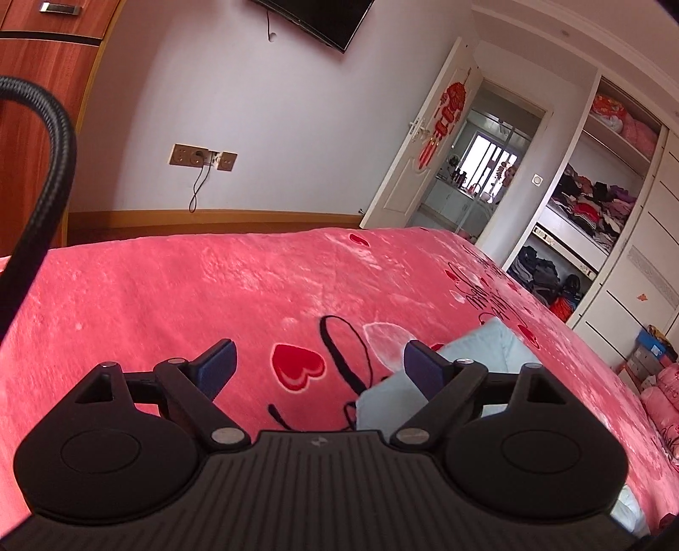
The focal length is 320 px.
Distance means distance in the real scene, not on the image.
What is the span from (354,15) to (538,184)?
6.017 ft

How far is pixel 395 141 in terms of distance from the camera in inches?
86.74

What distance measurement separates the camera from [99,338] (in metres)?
0.179

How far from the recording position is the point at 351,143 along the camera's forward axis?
1862 mm

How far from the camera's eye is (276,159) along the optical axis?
1517 millimetres

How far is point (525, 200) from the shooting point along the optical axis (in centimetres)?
213.1

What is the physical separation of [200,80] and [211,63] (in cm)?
7.6

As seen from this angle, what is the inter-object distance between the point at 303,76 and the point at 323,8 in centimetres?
35.6

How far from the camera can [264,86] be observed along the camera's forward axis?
3.846 ft

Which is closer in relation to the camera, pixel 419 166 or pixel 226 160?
pixel 226 160

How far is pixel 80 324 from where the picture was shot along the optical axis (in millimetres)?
177

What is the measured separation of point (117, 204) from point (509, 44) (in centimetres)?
321.3

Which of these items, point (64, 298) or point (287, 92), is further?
point (287, 92)

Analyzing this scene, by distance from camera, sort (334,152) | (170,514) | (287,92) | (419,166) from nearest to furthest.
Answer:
(170,514) < (287,92) < (334,152) < (419,166)

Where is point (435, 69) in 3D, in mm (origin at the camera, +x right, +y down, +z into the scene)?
(841, -1593, 1973)

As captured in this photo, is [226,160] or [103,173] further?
[226,160]

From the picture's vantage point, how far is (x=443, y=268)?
762 millimetres

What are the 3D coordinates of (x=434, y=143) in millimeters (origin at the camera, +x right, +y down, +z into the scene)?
(961, -1180, 2529)

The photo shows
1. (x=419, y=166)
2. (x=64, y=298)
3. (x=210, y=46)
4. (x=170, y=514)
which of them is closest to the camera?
(x=170, y=514)

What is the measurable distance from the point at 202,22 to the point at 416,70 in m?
1.605

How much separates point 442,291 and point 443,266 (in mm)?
184

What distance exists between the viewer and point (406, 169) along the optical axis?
2478 mm

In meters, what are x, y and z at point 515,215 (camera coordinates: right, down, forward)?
(1.509, -0.503, 2.191)
